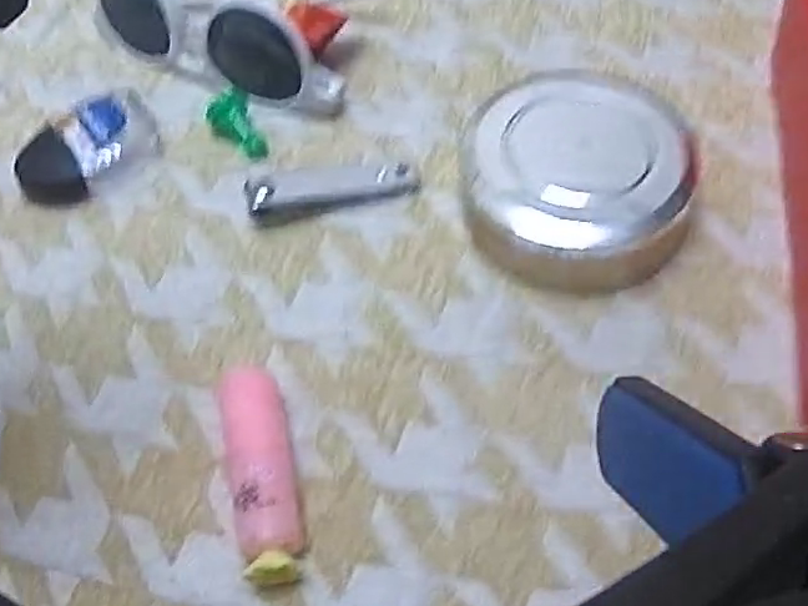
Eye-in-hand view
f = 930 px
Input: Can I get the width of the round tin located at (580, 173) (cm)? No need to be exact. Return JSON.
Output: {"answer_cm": 7}
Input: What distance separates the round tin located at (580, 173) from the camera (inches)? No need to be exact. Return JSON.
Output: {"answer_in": 11}
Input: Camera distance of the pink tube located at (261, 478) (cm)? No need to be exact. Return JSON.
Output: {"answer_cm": 23}
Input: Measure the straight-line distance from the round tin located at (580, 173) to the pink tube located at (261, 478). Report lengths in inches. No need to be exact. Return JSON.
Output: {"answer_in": 5}
